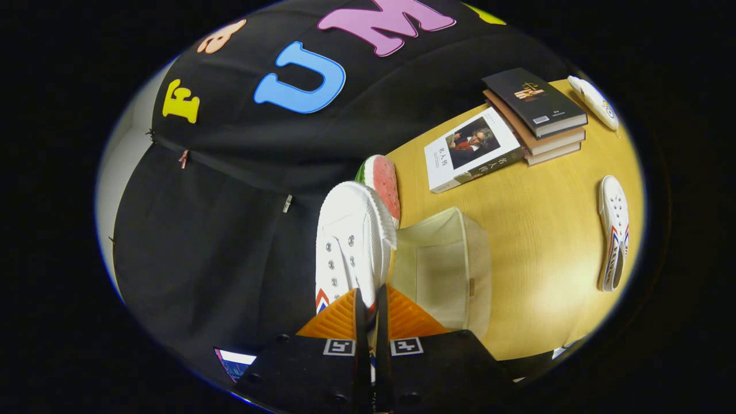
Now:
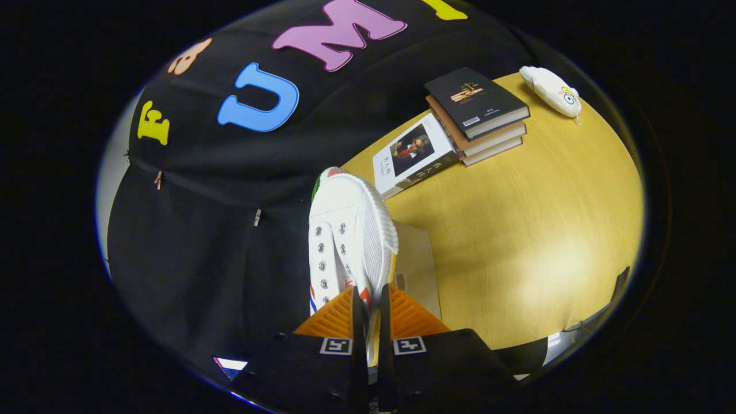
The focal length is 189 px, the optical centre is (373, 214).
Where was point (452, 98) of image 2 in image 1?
[516, 94]
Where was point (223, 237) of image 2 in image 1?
[248, 222]
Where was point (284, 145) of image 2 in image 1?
[326, 129]
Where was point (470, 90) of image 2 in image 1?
[532, 90]
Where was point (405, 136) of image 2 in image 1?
[463, 128]
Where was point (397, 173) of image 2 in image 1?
[455, 166]
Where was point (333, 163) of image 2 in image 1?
[378, 150]
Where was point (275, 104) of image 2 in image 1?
[319, 85]
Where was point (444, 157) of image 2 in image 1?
[510, 153]
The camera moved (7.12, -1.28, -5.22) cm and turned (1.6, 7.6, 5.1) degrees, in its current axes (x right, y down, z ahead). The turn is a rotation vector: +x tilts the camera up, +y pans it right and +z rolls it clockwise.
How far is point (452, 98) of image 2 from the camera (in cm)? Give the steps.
In image 1: (516, 94)
Lens distortion: too large to triangulate
Depth by eye ≈ 34.2 cm
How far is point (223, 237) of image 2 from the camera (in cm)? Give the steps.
In image 1: (248, 222)
Lens distortion: too large to triangulate
Depth by eye ≈ 79.1 cm
